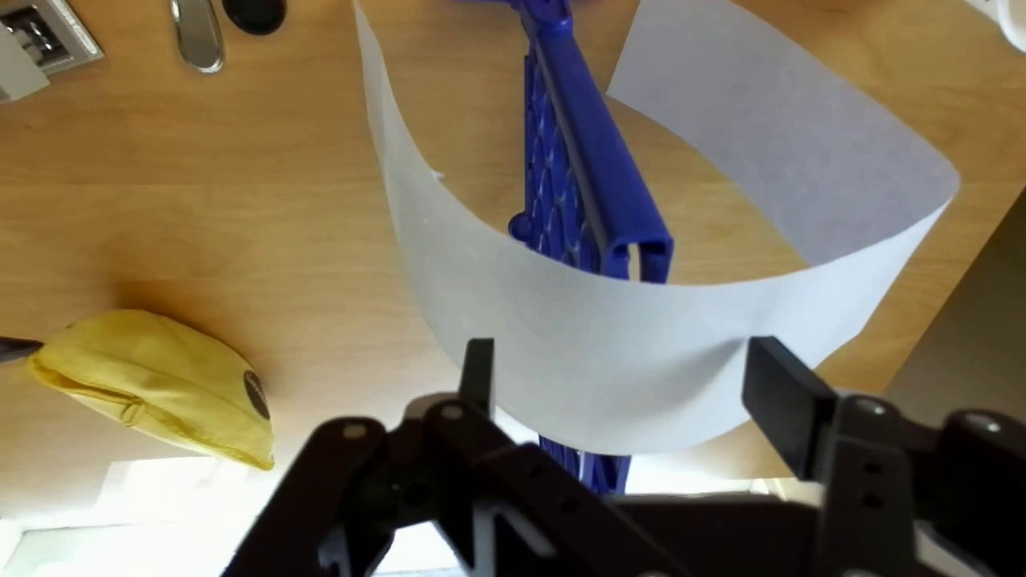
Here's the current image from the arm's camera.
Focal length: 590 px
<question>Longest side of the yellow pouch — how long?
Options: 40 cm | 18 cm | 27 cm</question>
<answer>18 cm</answer>
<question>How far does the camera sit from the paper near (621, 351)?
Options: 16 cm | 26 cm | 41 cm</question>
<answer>16 cm</answer>
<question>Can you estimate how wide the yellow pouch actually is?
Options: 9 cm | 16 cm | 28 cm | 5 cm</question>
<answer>9 cm</answer>
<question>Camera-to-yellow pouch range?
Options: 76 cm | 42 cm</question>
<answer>42 cm</answer>
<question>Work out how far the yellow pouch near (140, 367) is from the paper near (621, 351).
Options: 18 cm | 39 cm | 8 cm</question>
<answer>39 cm</answer>
